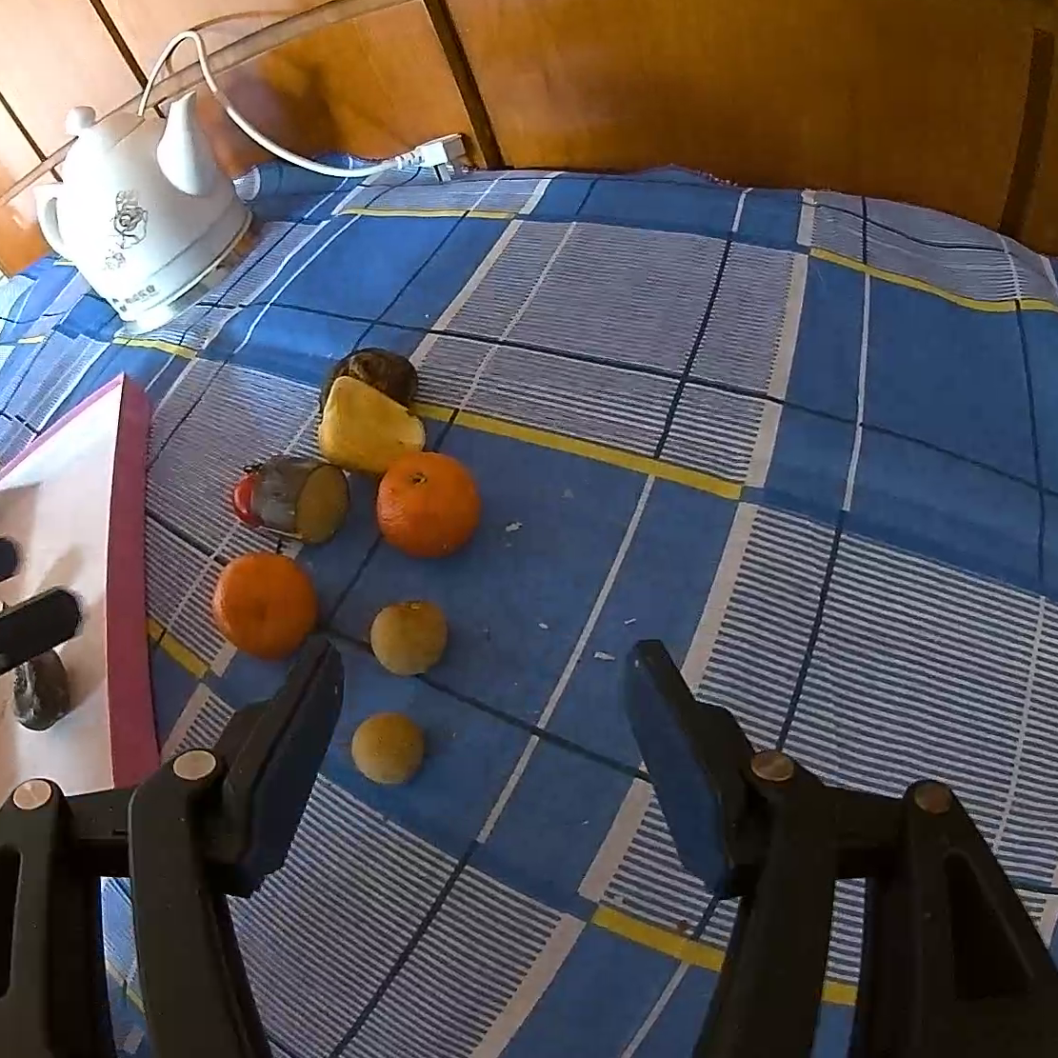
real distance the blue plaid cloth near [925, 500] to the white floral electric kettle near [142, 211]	50 cm
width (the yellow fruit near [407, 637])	3 cm
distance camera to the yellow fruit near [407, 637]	19 cm
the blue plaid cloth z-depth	18 cm
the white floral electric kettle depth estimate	34 cm
